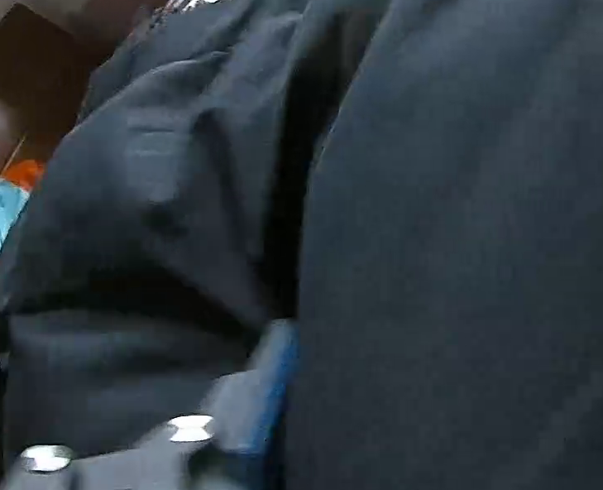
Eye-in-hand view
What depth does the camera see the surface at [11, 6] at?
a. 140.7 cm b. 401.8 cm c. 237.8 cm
a. 140.7 cm
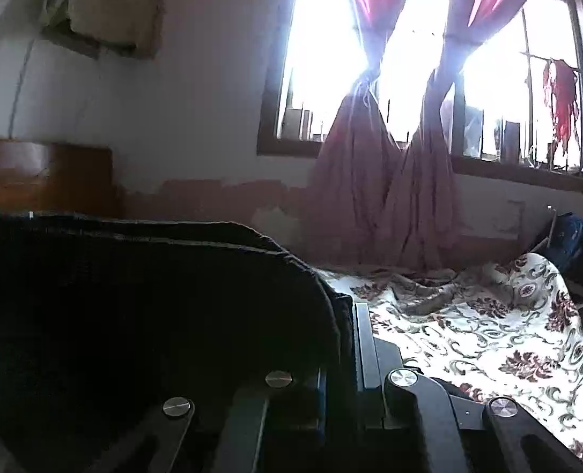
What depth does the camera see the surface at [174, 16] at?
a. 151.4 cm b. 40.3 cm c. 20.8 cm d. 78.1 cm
a. 151.4 cm
